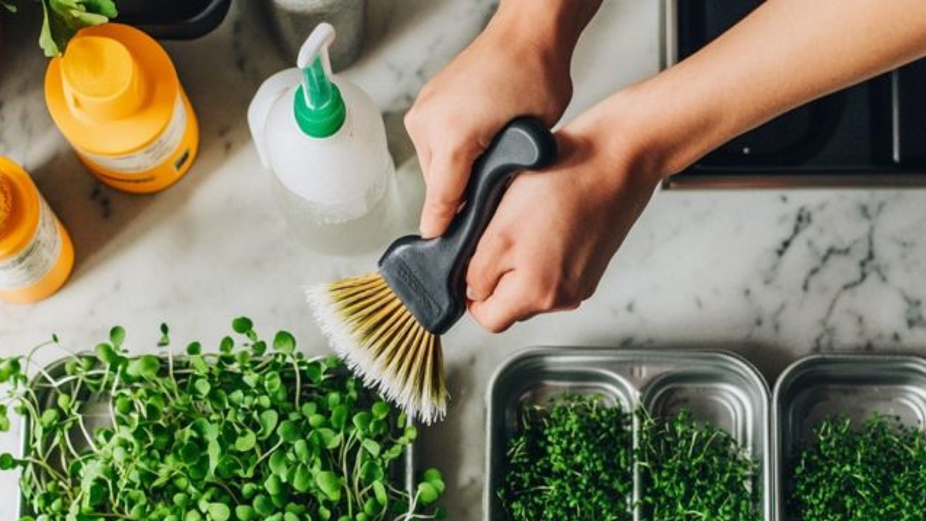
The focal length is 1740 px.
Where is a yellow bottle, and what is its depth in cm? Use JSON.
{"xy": [122, 108], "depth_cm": 109.8}
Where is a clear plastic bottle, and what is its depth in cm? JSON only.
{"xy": [324, 154], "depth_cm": 106.8}
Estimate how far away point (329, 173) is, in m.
1.084
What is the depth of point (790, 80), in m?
0.937
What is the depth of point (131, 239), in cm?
121.9
